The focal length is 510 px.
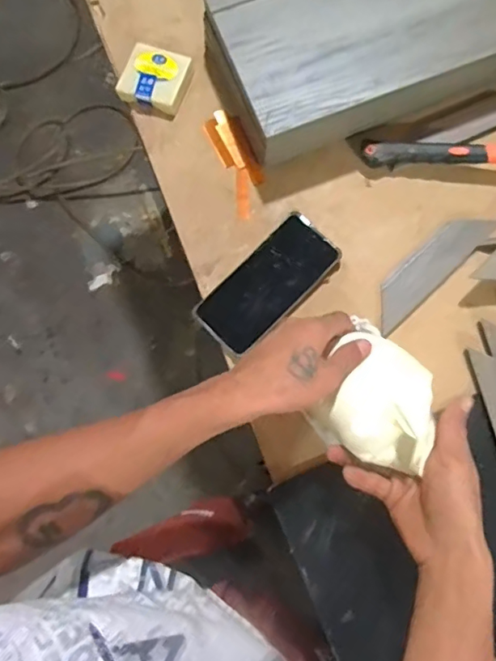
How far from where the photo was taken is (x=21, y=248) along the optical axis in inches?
57.03

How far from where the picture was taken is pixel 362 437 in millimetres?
422

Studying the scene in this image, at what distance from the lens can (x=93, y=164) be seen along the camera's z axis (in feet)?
4.766

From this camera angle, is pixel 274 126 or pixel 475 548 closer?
pixel 475 548

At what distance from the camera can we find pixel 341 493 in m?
0.520

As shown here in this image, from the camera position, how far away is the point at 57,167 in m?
1.444

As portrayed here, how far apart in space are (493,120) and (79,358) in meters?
1.164

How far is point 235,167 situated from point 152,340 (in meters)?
0.877

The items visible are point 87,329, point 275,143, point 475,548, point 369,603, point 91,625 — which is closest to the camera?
point 91,625

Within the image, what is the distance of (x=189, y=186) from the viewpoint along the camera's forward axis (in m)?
0.591

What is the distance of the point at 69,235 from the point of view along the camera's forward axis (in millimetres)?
1428

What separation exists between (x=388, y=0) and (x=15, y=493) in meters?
0.571

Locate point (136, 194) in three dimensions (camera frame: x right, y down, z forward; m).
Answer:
(-0.314, -0.386, 1.462)

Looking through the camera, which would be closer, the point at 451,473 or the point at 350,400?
the point at 451,473

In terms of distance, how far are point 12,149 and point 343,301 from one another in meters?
1.267

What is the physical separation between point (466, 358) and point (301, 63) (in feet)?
1.169

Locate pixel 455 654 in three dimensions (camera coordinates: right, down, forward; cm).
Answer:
(13.9, 21.6, 34.3)

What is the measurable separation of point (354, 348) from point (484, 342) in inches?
7.51

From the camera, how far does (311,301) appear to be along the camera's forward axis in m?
0.560

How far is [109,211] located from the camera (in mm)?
1442

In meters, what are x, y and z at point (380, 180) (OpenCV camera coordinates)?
(0.155, -0.176, 0.583)

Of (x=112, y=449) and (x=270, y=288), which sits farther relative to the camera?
(x=270, y=288)

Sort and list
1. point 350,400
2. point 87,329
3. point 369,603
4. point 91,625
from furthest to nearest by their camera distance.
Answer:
1. point 87,329
2. point 369,603
3. point 350,400
4. point 91,625
